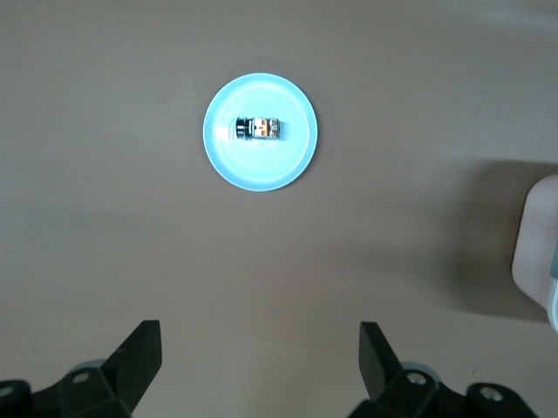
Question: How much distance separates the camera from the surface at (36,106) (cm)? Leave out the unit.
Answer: 58.9

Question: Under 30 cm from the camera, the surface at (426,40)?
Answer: No

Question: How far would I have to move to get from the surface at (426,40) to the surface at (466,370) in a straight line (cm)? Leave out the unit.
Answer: 55.2

